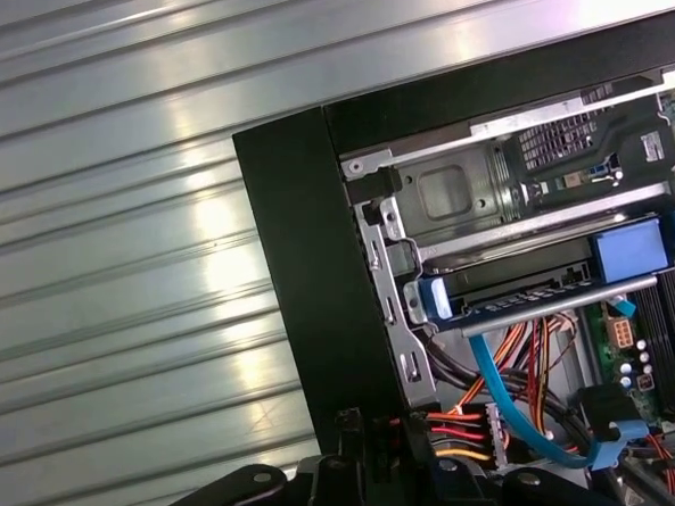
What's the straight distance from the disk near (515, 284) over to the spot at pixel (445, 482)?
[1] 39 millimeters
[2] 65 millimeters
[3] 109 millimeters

[3]

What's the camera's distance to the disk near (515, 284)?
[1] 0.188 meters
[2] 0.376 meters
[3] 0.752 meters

[1]

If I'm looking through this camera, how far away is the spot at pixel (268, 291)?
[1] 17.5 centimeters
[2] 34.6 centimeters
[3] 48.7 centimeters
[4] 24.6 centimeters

[2]

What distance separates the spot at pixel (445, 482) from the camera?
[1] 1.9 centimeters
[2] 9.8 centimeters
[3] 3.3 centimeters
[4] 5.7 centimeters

[2]

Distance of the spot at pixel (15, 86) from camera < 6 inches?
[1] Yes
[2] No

[2]

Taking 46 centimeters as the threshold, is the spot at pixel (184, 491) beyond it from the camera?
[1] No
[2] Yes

[1]

